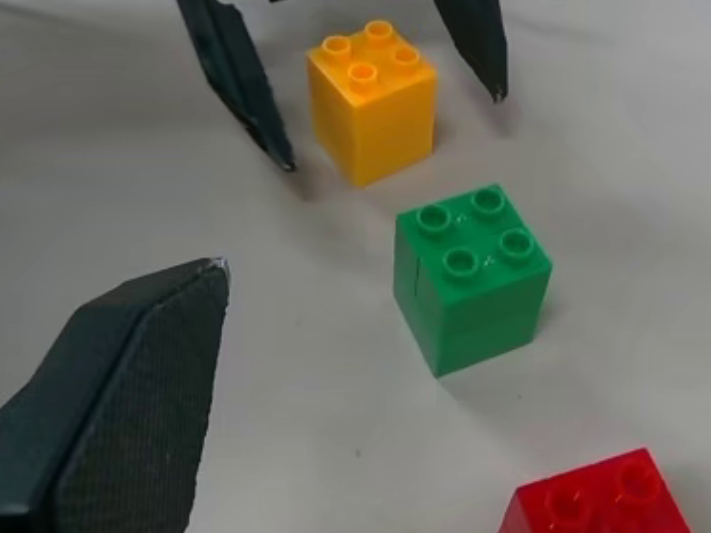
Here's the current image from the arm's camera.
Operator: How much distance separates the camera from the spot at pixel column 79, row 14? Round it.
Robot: 29cm
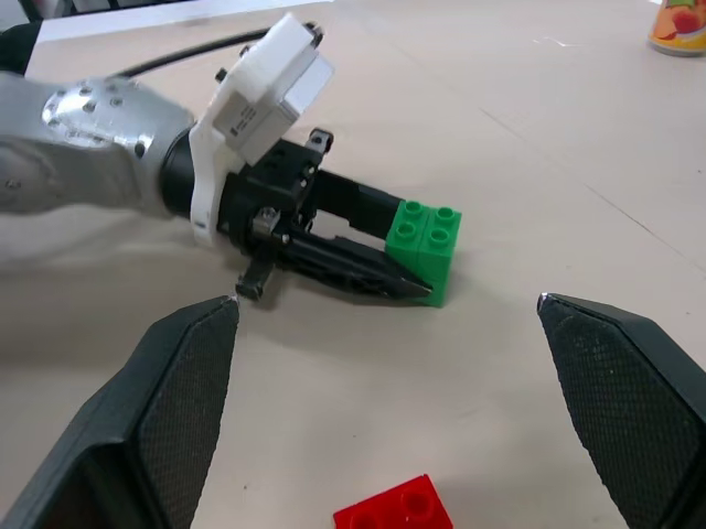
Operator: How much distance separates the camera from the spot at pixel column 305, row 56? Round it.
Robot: 16cm
